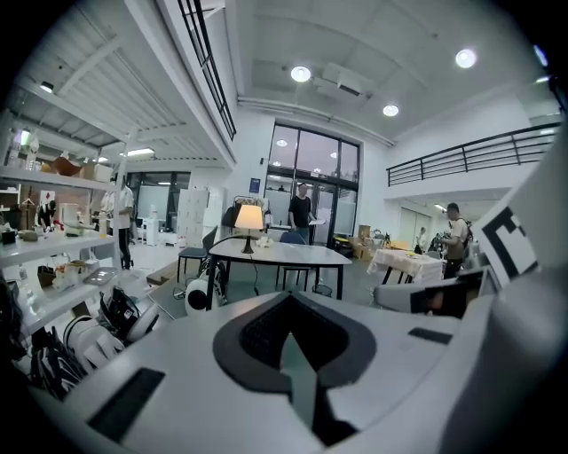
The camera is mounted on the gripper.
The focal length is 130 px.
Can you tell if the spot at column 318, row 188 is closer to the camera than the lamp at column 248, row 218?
No
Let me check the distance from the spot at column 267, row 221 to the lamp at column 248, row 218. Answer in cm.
Roughly 289.1 centimetres in a straight line.
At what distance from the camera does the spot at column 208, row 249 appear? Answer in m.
Close to 1.623 metres.
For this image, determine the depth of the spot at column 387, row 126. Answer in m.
Maybe 3.833 metres.
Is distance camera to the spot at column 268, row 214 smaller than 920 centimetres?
Yes
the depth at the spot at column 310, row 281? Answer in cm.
I'd say 220.5 centimetres.
